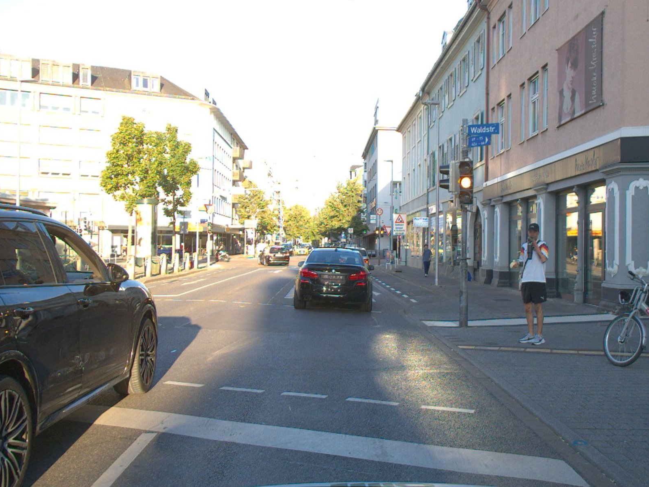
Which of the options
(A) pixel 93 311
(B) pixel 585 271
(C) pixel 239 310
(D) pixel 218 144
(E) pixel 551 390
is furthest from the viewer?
(D) pixel 218 144

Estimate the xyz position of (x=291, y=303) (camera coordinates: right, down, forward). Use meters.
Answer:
(-0.86, 1.49, 17.01)

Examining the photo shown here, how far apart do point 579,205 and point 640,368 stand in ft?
38.8

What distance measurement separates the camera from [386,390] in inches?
268

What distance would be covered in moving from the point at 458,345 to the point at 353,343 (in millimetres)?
1636

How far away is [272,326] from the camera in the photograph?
40.2 ft

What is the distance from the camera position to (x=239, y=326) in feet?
38.8

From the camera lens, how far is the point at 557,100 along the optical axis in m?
18.5

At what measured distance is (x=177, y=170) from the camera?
129ft

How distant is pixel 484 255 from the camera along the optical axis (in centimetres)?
2656

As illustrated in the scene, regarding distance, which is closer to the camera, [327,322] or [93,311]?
[93,311]

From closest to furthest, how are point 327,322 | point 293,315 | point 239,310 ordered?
point 327,322 → point 293,315 → point 239,310

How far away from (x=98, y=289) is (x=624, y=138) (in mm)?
12478

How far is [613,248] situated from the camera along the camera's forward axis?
14616mm

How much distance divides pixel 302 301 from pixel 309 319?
233 centimetres

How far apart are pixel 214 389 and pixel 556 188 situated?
14729 millimetres

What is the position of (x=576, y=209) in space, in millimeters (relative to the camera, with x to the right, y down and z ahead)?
(6956, -898, 17842)

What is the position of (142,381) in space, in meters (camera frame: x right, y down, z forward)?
(-1.77, 1.28, 6.46)

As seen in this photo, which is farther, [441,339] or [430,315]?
[430,315]

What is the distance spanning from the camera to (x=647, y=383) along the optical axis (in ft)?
23.3

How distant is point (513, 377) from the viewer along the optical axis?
7524 millimetres

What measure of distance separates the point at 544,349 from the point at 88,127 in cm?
6611

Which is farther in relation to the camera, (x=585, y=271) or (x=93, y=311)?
(x=585, y=271)
